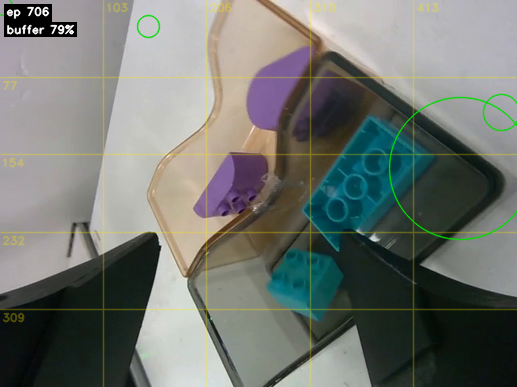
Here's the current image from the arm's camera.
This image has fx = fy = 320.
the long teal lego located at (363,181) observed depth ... 0.159 m
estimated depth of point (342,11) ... 0.192 m
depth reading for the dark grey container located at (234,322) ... 0.191 m
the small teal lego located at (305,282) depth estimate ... 0.178 m
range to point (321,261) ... 0.182 m
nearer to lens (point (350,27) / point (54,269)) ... point (350,27)
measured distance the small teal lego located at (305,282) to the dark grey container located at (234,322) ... 0.051 m
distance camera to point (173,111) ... 0.346 m
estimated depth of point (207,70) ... 0.298 m
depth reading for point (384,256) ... 0.104 m
